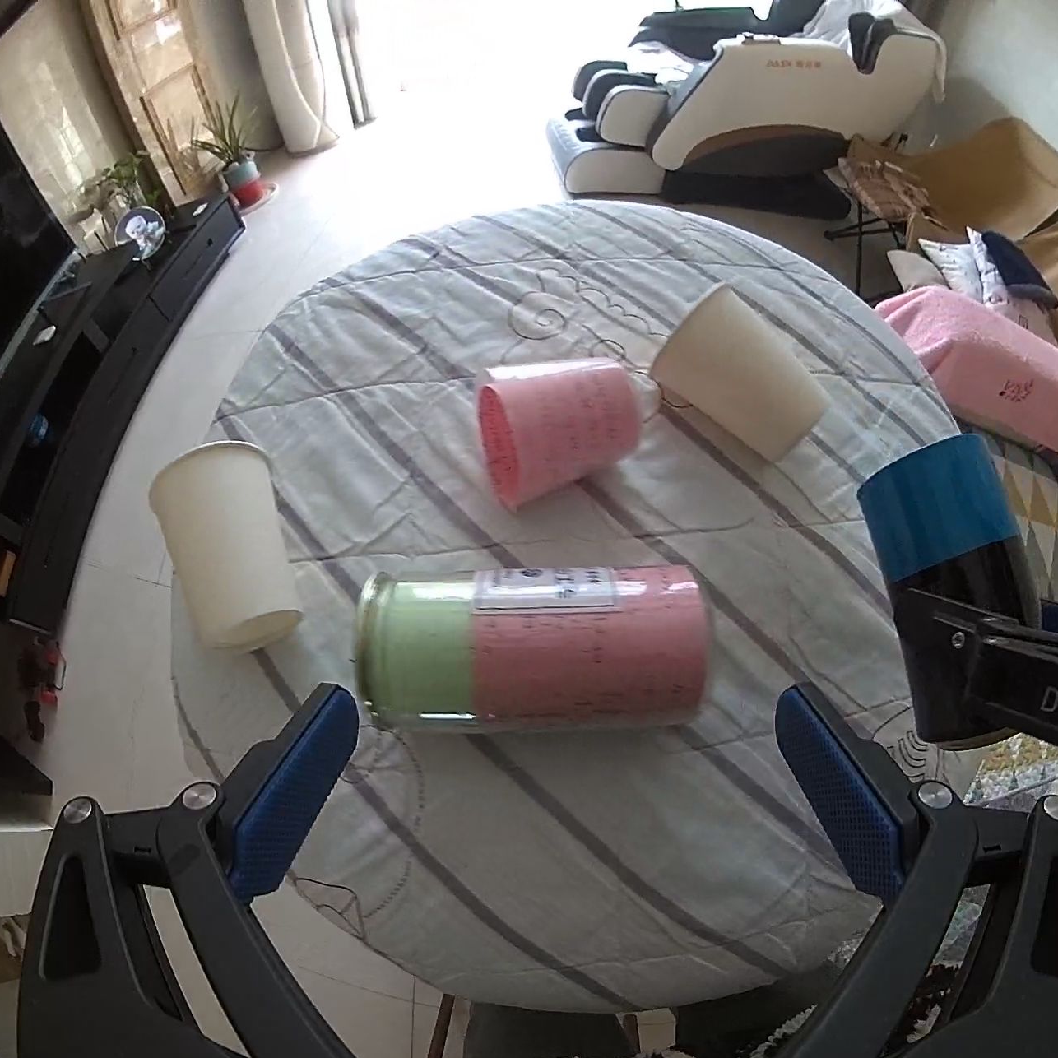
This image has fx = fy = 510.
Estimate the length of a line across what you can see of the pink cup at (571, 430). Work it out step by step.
Actual size ≈ 5.7 cm
Endpoints: (563, 360), (577, 479)
Size in the image = sqrt((577 - 563)^2 + (479 - 360)^2) = 120 px
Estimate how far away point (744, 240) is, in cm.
34.9
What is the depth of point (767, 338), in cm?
23.9
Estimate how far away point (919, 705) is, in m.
0.142
